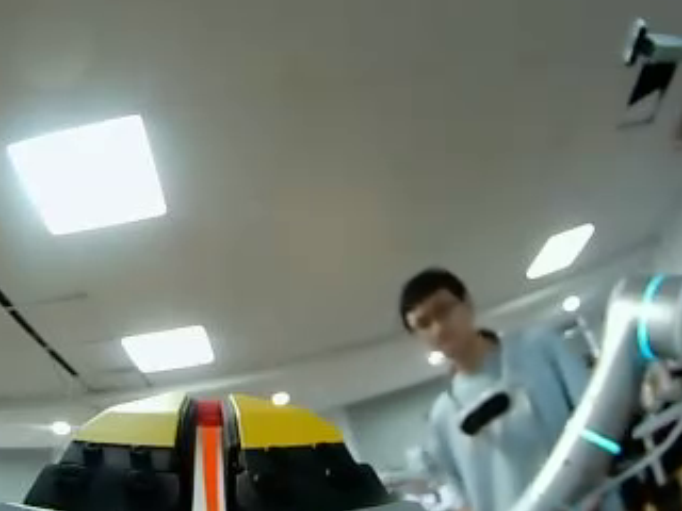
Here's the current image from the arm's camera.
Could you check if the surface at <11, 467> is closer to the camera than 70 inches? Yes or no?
no
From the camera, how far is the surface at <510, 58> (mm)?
approx. 2042 millimetres
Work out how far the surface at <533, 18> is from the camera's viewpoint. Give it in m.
approx. 1.872 metres
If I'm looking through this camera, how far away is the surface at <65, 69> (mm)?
approx. 1303 millimetres
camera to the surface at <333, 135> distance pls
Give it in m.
approx. 2.070 metres
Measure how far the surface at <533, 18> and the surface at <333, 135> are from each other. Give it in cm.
approx. 119.8 centimetres
